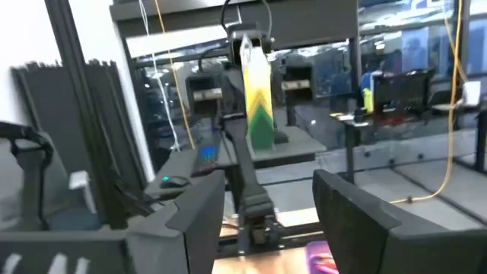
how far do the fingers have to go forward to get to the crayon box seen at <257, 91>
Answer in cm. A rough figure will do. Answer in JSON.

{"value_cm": 15}

